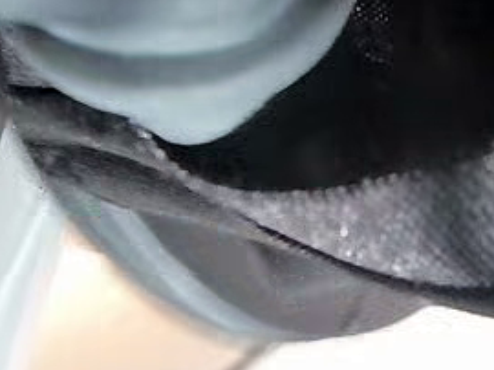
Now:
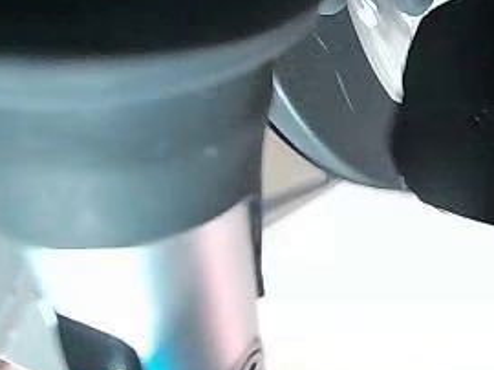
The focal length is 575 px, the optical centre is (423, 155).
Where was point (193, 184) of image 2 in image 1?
moved
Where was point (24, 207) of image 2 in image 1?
moved
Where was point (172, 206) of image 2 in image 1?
moved
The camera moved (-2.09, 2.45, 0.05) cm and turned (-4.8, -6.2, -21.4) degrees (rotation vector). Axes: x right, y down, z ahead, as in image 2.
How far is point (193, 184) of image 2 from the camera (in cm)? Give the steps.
Match in image 1: it moved, so can't triangulate
Depth by eye ≈ 8.1 cm
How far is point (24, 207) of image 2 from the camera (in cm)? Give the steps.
Match in image 1: it moved, so can't triangulate
Depth by eye ≈ 7.6 cm
